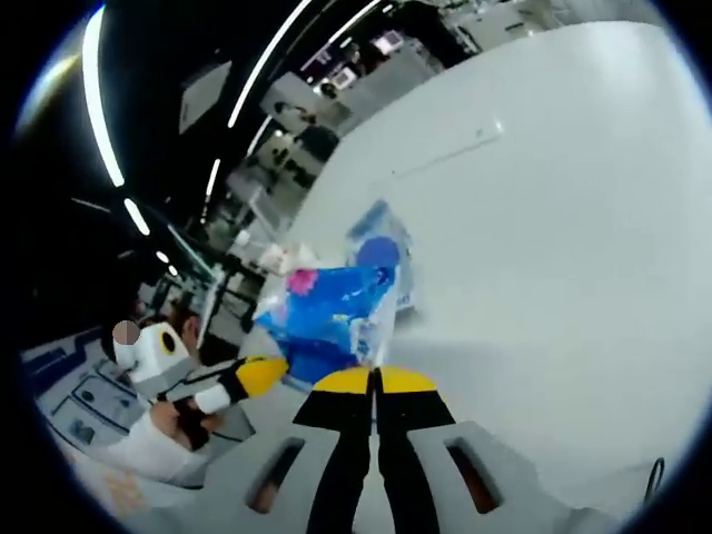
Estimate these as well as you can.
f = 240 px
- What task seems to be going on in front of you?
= Grippers seem to be handling soft plastic packages on a white table.
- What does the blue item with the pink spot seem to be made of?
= It seems to be made of thin, shiny plastic.
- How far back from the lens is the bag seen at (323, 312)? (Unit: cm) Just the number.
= 16.5
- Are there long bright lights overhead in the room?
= Yes, several long bright lights are visible overhead.
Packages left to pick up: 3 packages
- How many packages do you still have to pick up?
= 3 packages
